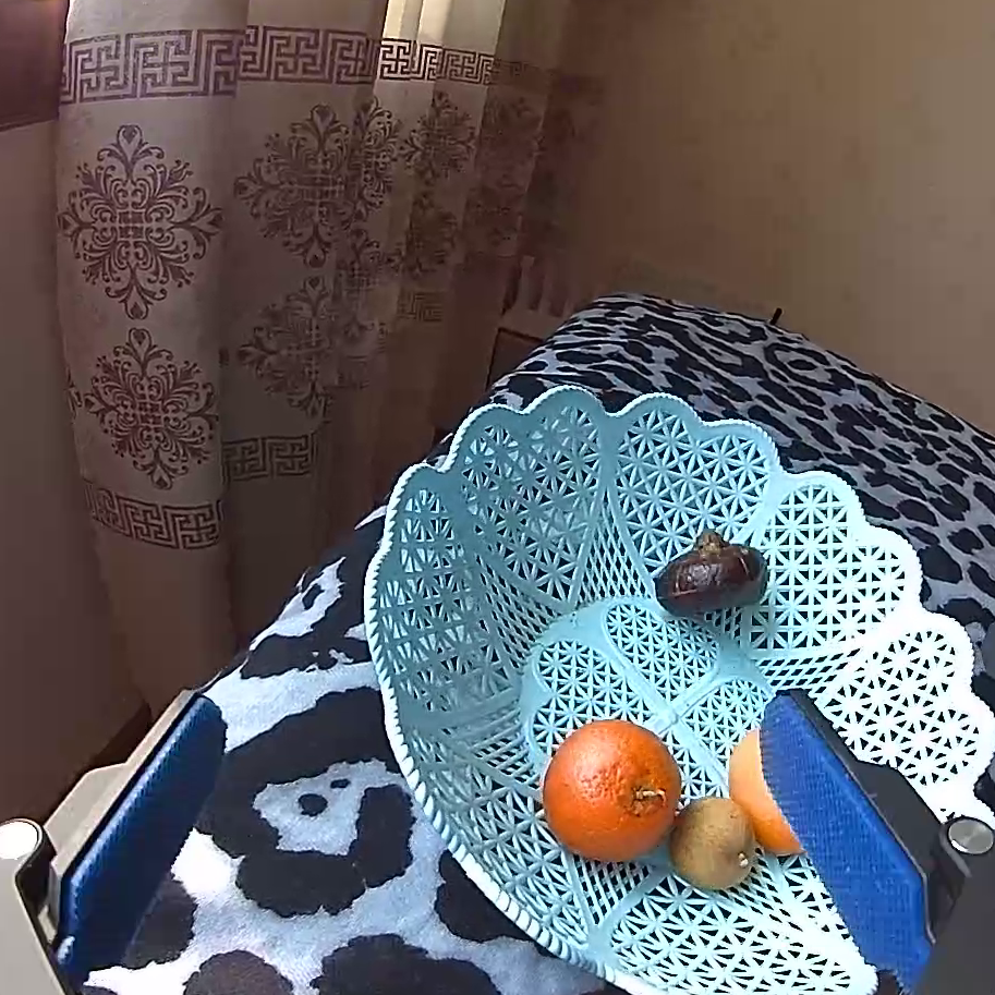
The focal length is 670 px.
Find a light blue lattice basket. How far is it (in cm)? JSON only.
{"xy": [494, 559], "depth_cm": 22.4}
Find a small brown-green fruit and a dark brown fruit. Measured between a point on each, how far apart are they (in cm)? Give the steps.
Small brown-green fruit: at (712, 839), depth: about 16.6 cm
Dark brown fruit: at (708, 573), depth: about 23.4 cm
Difference across the image: about 7.2 cm
Depth difference = 23.4 - 16.6 = 6.8 cm
Total distance = sqrt(difference across the image^2 + depth difference^2) = sqrt(7.2^2 + 6.8^2) = 9.9 cm
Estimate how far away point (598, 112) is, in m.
1.43
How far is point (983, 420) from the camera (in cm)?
139.7
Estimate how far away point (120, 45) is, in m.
0.33
